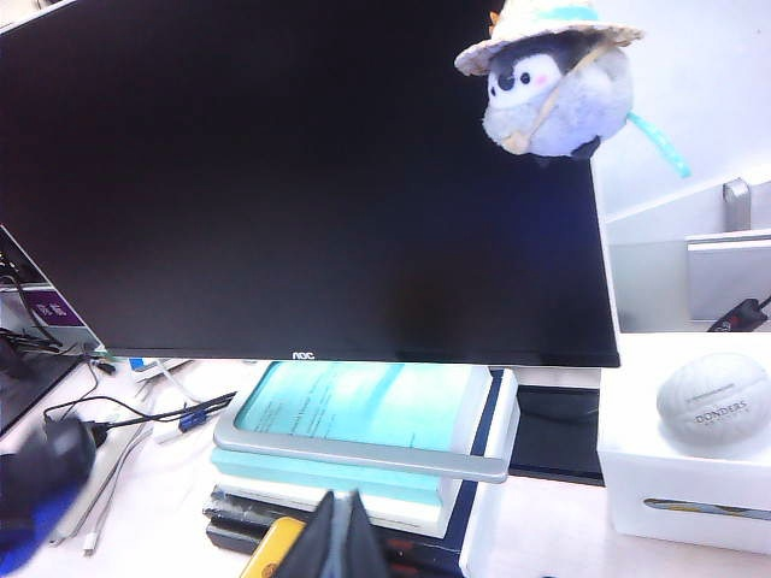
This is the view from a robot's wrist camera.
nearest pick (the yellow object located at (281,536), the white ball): The white ball.
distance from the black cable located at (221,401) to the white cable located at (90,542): 221 millimeters.
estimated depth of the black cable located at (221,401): 775 millimeters.
